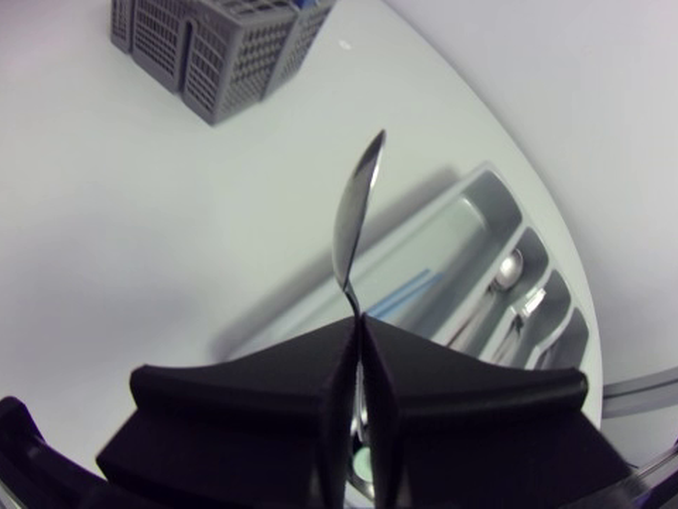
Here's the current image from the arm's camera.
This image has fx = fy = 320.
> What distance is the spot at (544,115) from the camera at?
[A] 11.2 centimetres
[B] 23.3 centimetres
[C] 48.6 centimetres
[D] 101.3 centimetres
[C]
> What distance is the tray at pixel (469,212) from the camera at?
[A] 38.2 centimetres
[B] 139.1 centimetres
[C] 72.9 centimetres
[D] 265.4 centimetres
[A]
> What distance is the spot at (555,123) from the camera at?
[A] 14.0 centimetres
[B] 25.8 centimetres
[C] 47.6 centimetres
[C]
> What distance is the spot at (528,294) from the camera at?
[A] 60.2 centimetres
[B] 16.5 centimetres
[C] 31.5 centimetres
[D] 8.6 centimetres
[C]
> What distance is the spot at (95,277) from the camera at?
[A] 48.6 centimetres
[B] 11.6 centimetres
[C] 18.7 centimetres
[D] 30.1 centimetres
[C]
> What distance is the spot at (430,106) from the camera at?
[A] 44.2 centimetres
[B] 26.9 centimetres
[A]
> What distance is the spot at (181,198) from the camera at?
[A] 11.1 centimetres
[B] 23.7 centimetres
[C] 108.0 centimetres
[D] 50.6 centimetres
[B]
